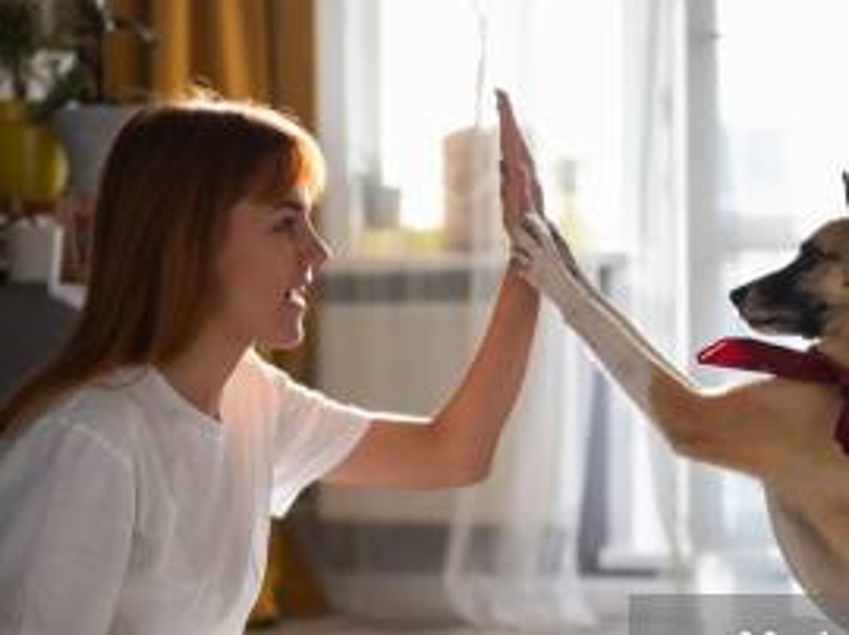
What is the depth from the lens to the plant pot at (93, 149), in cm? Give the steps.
Opposite edges: (91, 103), (91, 195)
Real size across the view: about 17.0 cm
Size in the image = 195 - 103 = 92 px
Focal length: about 1750 px
Depth = focal length * real size / size in the image = 1750 * 17.0 / 92 = 323.4 cm
